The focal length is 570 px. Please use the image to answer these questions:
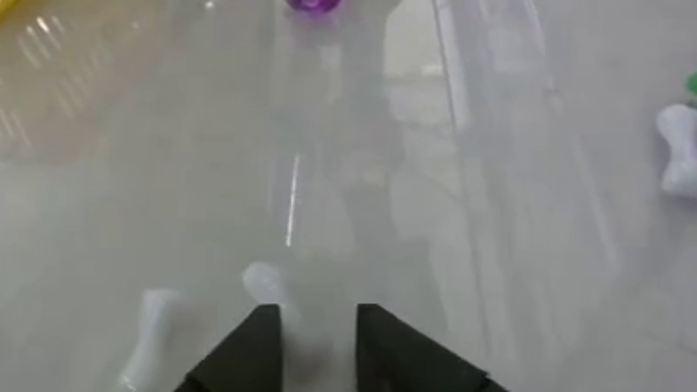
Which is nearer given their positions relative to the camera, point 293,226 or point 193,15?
point 293,226

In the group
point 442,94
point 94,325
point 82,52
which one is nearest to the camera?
point 94,325

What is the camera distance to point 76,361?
10.8 cm

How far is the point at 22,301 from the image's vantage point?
118mm

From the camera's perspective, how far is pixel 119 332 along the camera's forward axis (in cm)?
11.2

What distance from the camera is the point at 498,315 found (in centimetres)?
11.4

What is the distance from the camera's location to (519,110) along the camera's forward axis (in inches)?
6.02

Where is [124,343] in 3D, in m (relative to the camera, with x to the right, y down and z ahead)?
(-0.046, 0.030, 0.111)

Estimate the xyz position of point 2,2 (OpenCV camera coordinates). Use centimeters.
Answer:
(-12.5, -7.0, 19.5)

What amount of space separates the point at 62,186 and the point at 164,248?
0.126 ft

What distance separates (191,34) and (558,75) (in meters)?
0.110

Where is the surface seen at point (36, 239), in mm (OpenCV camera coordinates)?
(-76, 10, 130)

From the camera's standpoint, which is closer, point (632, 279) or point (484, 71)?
point (632, 279)

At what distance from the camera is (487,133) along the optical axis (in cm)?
14.7

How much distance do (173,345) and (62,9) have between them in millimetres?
151

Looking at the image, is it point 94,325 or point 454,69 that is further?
point 454,69

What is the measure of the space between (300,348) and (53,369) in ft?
0.166

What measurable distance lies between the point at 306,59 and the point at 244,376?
11.8cm

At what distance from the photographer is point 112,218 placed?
5.26 inches

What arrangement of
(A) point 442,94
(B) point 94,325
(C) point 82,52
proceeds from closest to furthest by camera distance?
(B) point 94,325
(A) point 442,94
(C) point 82,52

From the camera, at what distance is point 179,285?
120mm

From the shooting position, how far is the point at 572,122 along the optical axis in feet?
0.489
